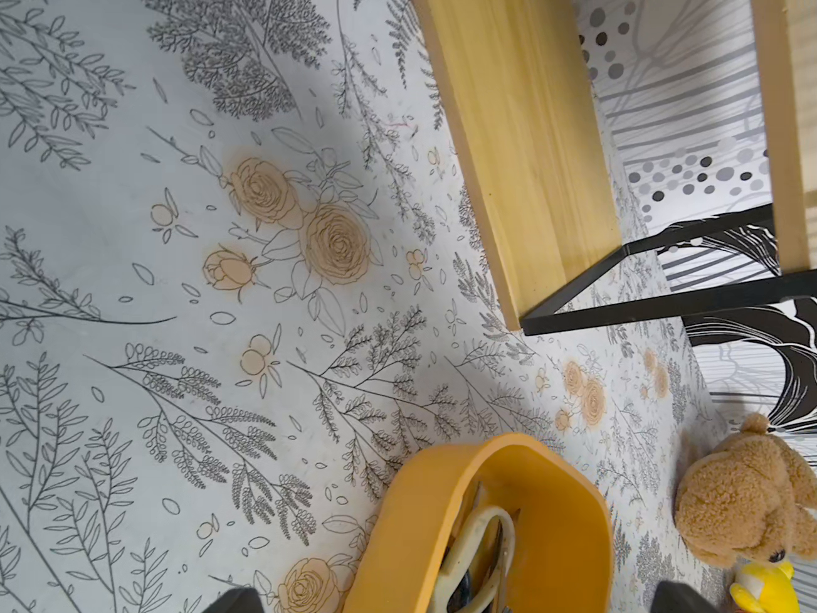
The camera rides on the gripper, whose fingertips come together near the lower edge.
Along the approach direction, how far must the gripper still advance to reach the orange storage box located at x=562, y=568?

About 138 mm along the axis.

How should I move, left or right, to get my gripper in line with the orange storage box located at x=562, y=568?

Right, judging by the image.

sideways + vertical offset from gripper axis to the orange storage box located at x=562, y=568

It's 77 mm to the right and 161 mm down.

